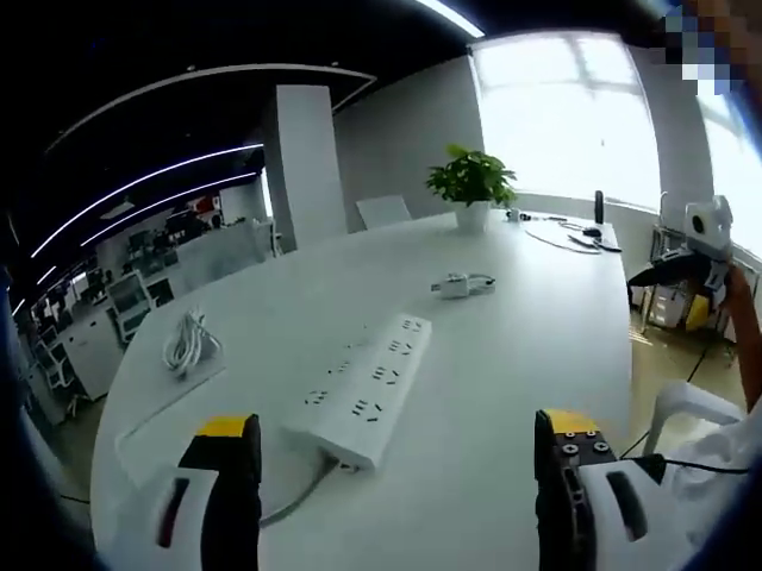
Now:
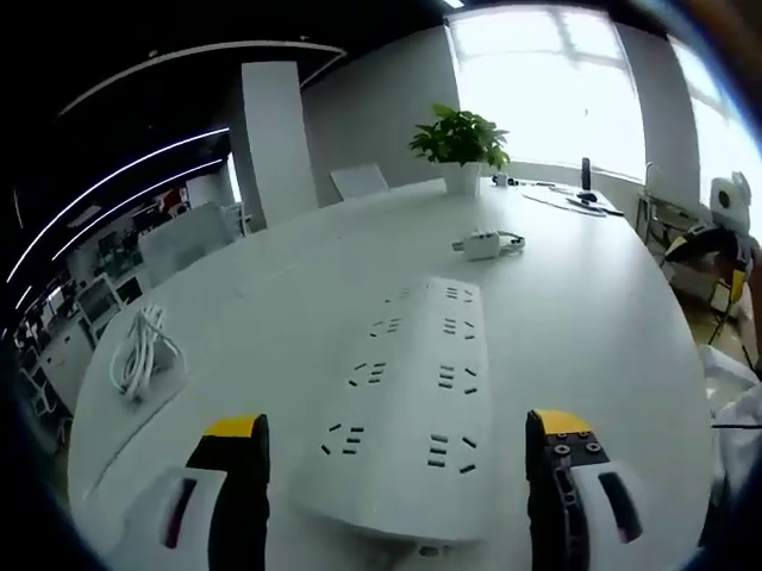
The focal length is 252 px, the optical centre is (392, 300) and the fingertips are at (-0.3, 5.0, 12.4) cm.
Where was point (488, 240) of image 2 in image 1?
[458, 284]
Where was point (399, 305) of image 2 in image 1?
[370, 330]
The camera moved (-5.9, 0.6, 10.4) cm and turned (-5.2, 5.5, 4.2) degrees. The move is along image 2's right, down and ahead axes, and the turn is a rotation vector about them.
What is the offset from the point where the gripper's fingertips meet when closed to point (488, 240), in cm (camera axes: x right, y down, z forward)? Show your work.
In image 1: (458, 284)
Lens distortion: too large to triangulate
Estimated depth ≈ 31.0 cm
Right of the camera ≈ 12.7 cm
Down from the camera ≈ -7.8 cm
From the fingertips = (right, down, depth) - fingertips = (12.7, -7.8, 31.0) - (-0.3, 5.0, 12.4) = (13.0, -12.8, 18.6) cm
Would the fingertips close on that exact spot? no
